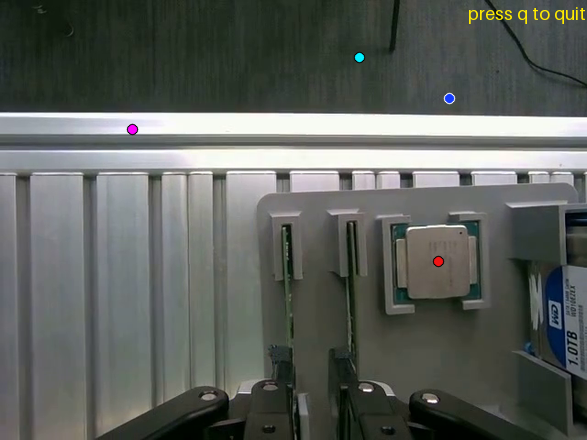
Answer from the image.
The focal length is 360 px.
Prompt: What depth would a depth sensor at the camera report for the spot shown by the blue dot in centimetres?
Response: 110.8

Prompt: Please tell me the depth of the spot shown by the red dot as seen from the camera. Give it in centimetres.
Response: 21.2

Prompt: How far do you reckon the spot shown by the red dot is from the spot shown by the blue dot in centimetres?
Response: 106.3

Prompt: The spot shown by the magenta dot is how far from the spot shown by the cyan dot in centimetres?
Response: 102.1

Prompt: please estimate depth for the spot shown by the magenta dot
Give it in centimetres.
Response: 22.2

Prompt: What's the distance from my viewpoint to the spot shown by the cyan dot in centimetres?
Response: 108.9

